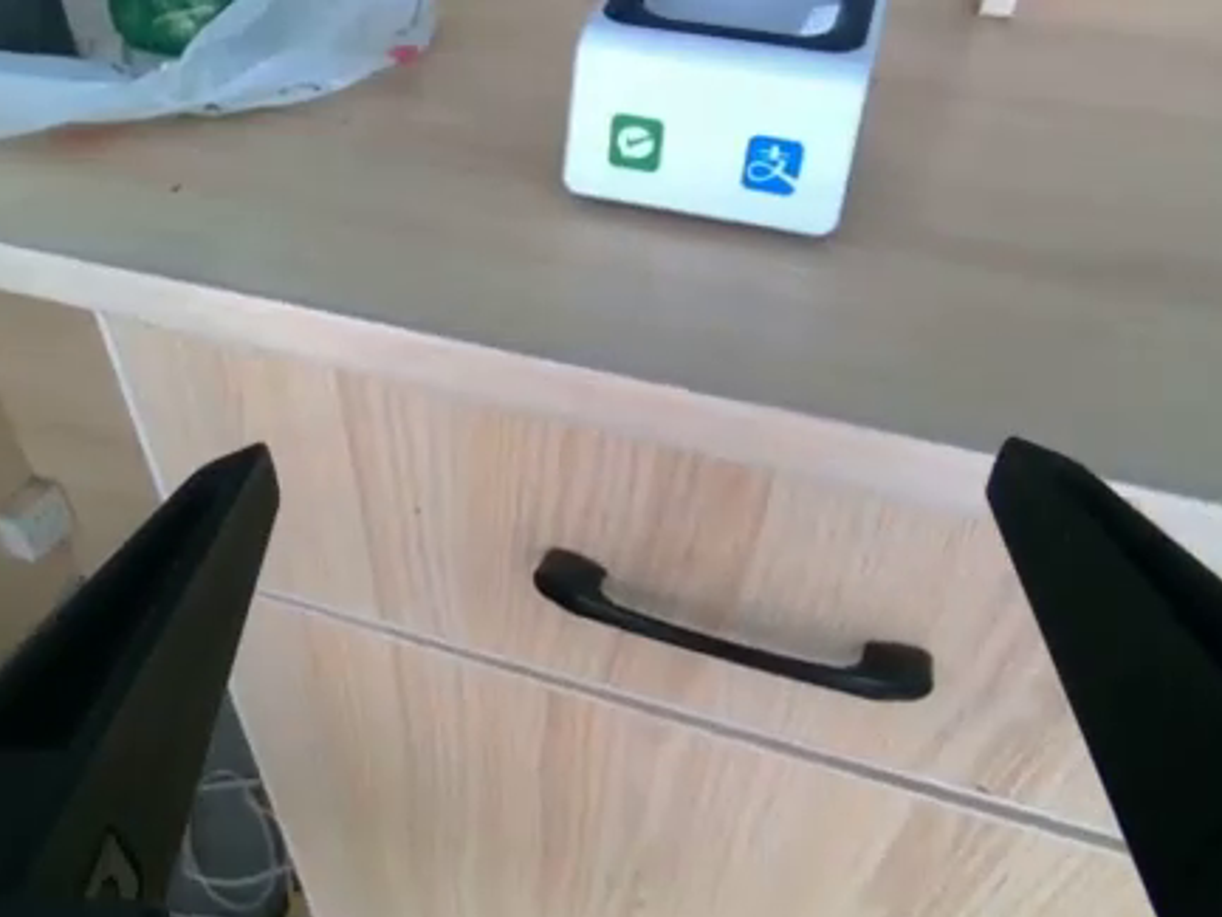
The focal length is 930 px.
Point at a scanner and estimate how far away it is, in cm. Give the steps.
Position in the image: (718, 117)
Edge pixels: (573, 70), (859, 121)
Apparent span = √((859 - 573)² + (121 - 70)²) = 291 px
True span ≈ 8.6 cm
Distance from the camera = focal length × true span / apparent span = 930 × 8.6 / 291 = 27.5 cm
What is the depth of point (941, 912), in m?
0.390
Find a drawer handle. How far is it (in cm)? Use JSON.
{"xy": [732, 627], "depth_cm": 29.3}
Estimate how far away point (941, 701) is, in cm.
29.3
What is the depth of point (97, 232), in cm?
30.1
